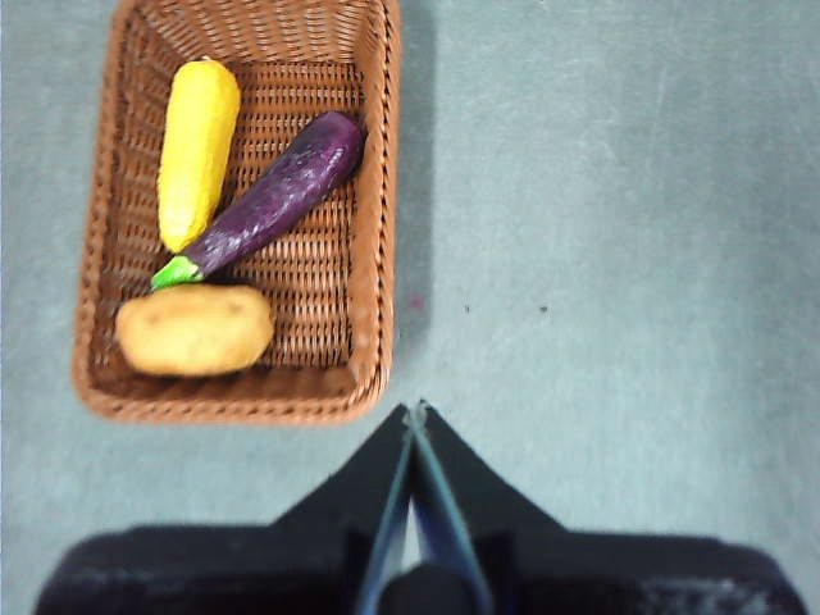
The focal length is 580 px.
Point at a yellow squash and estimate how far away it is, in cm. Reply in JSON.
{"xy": [199, 153], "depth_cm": 37.8}
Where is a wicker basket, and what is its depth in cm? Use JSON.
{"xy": [365, 192], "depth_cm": 38.0}
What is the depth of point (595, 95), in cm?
42.6
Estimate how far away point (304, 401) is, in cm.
33.3
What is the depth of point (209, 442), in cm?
39.8
